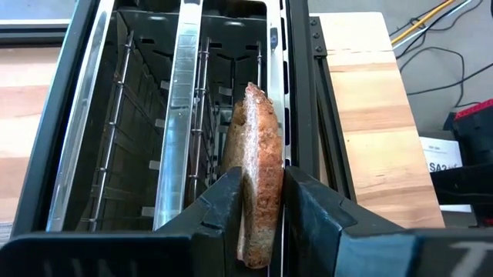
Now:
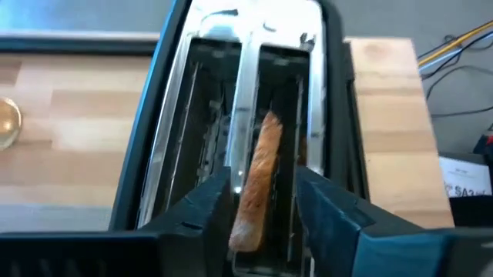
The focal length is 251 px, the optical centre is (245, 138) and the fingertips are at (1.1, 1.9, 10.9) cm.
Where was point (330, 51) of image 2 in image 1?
[291, 3]
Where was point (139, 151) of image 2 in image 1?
[46, 149]
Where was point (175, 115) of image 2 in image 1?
[96, 96]
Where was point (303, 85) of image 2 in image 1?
[261, 50]
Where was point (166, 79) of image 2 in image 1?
[84, 51]
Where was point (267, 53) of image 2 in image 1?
[214, 12]
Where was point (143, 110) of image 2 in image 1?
[53, 93]
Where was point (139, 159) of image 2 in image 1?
[45, 157]
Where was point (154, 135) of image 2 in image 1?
[67, 124]
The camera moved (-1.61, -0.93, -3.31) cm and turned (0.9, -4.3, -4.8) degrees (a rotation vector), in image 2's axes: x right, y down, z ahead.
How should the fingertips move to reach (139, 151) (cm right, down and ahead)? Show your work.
Same point in image 1: (46, 149)
Lens distortion: small
Corrected for the turn = (46, 149) rotated by (-0.9, 4.3, 4.8) degrees = (75, 137)
Parallax in x = 75 - 139 = -64 px
Pixels from centre = 75 - 245 = -170 px
Depth = (focal length * move right - pixels from centre * move ahead) / parallax = (251 * (-1.61) - (-170) * (-3.31)) / (-64) = (-404.11 - 562.7) / (-64) = -966.81 / (-64) = 15.1 cm
Right of the camera = (x - centre x) * depth / focal length = (139 - 245) * 15.1 / 251 = -6.4 cm
Down from the camera = (y - centre y) * depth / focal length = (151 - 138) * 15.1 / 251 = 0.8 cm
From the fingertips = (right, down, depth) - fingertips = (-6.4, 0.8, 15.1) - (1.1, 1.9, 10.9) = (-7.5, -1.1, 4.2) cm
Between the fingers? no
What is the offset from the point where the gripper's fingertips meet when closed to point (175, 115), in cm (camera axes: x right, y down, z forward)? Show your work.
Same point in image 1: (96, 96)
Lens distortion: small
Corrected for the turn = (96, 96) rotated by (-0.9, 4.3, 4.8) degrees = (124, 91)
Parallax in x = 124 - 175 = -51 px
Pixels from centre = 124 - 245 = -121 px
Depth = (focal length * move right - pixels from centre * move ahead) / parallax = (251 * (-1.61) - (-121) * (-3.31)) / (-51) = (-404.11 - 400.51) / (-51) = -804.62 / (-51) = 15.8 cm
Right of the camera = (x - centre x) * depth / focal length = (175 - 245) * 15.8 / 251 = -4.4 cm
Down from the camera = (y - centre y) * depth / focal length = (115 - 138) * 15.8 / 251 = -1.4 cm
From the fingertips = (right, down, depth) - fingertips = (-4.4, -1.4, 15.8) - (1.1, 1.9, 10.9) = (-5.5, -3.3, 4.9) cm
Between the fingers? no
